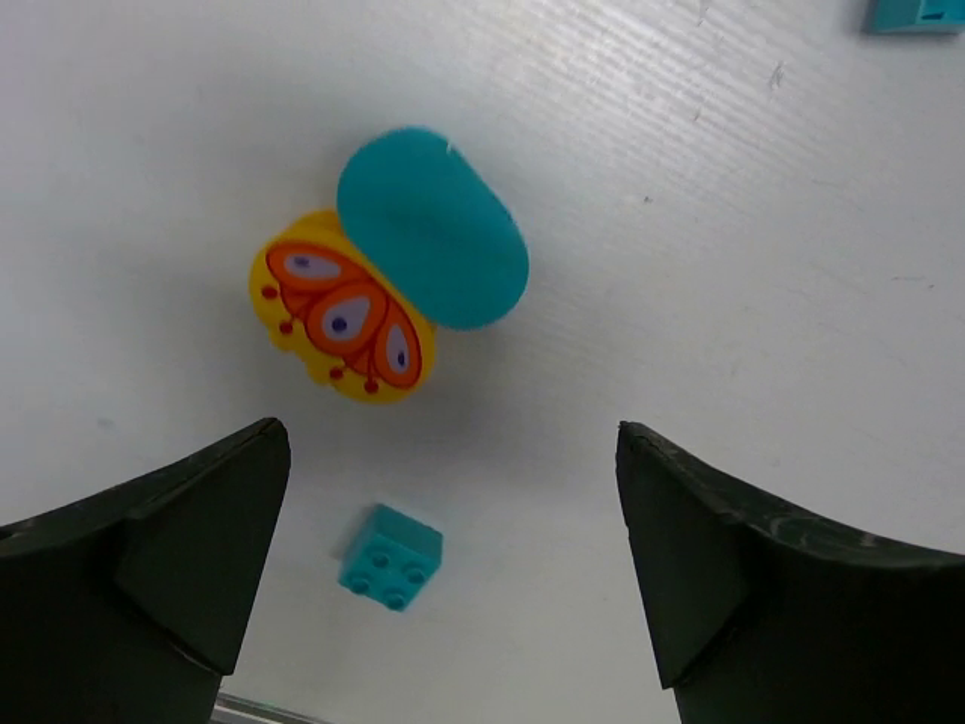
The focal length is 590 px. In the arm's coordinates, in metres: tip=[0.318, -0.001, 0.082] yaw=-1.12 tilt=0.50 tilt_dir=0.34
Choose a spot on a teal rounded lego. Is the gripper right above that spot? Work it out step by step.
Teal rounded lego: pixel (416, 210)
Spot straight below the gripper: (446, 338)
Offset right in the picture ≈ -0.008 m
Offset up in the picture ≈ 0.050 m
Picture right, in the arm's axes = (cos(yaw), sin(yaw)) = (cos(-1.12), sin(-1.12)) = (0.436, -0.900)
Picture up, in the arm's axes = (-sin(yaw), cos(yaw)) = (0.900, 0.436)
Move = offset right · picture right + offset up · picture up = -0.008 · (0.436, -0.900) + 0.050 · (0.900, 0.436) = (0.042, 0.029) m
New position = tip + move = (0.318, -0.001) + (0.042, 0.029) = (0.360, 0.028) m
Length of the move = √(0.042² + 0.029²) = 0.051 m
Lined up (within 0.02 m)? 0.051 ≥ 0.02, so no
